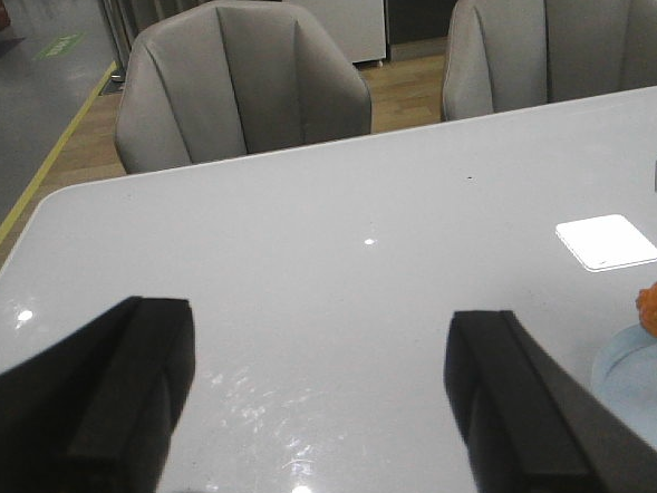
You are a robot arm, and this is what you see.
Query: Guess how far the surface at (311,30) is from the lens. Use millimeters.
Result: 1056 mm, roughly.
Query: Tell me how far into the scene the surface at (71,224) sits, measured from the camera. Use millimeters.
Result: It's roughly 766 mm from the lens.
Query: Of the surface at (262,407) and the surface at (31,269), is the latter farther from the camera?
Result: Yes
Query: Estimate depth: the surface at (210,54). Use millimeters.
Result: Maybe 1065 mm.
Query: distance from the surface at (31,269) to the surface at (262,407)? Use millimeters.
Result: Looks like 393 mm.
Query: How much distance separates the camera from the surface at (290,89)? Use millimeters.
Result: Roughly 1081 mm from the viewpoint.
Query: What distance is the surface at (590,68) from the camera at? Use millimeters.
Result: About 1024 mm from the camera.
